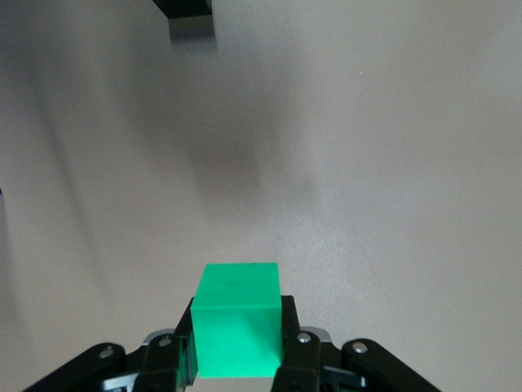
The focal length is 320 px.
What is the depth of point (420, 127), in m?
0.252
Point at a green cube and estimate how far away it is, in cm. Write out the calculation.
Location: (236, 304)
Endpoints: (193, 321), (281, 319)
Apparent size = sqrt((281 - 193)**2 + (321 - 319)**2) = 88 px
Real size ~ 3.3 cm
Depth = focal length * real size / apparent size = 320 * 3.3 / 88 = 12.0 cm
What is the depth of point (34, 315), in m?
0.294
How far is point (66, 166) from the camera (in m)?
0.268
